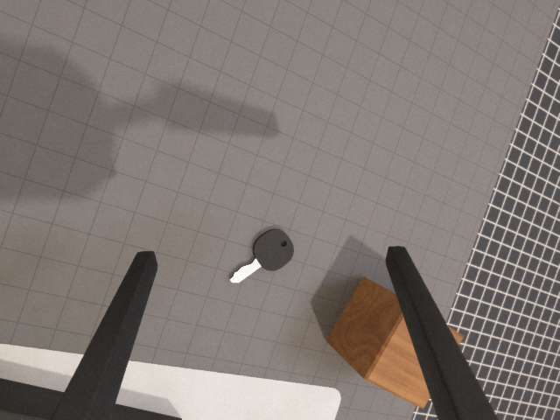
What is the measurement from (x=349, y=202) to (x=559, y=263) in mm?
1385

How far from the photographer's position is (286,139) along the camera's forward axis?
0.24 meters

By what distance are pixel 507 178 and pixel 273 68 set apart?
1.17m

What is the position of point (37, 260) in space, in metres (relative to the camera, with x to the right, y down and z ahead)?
(-0.127, 0.026, 0.199)

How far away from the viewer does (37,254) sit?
198 mm

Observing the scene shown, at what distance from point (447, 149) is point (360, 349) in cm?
15.5

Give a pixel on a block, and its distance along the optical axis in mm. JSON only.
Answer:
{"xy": [381, 343], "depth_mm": 220}

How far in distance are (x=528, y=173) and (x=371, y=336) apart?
1217 mm

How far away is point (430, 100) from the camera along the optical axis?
0.27 meters

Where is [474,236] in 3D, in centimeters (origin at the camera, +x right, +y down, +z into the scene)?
(15.1, 2.1, 29.6)

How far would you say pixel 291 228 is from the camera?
0.24 meters

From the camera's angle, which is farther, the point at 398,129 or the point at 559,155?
the point at 559,155

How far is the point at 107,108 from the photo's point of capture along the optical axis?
0.20 metres

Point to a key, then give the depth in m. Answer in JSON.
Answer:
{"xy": [267, 254], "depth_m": 0.237}

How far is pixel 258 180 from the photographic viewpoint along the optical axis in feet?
0.76

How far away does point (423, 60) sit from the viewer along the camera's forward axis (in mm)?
261

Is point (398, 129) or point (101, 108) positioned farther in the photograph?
point (398, 129)

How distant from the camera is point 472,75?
10.88 inches
